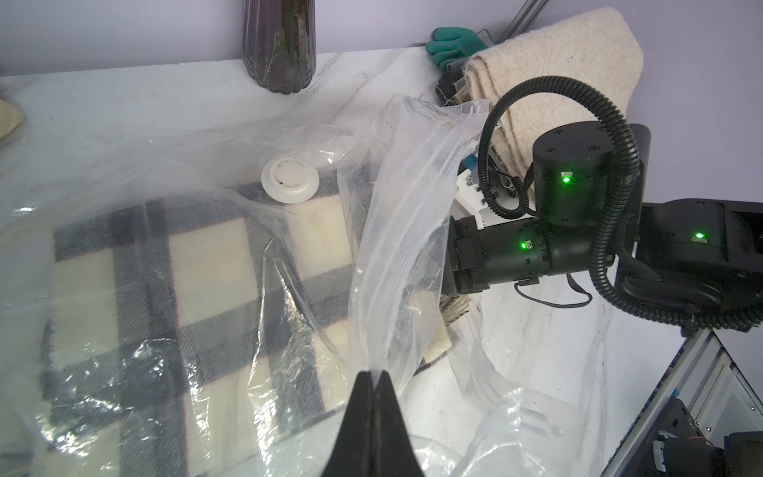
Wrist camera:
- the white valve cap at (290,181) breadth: 68 mm.
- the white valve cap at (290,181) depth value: 321 mm.
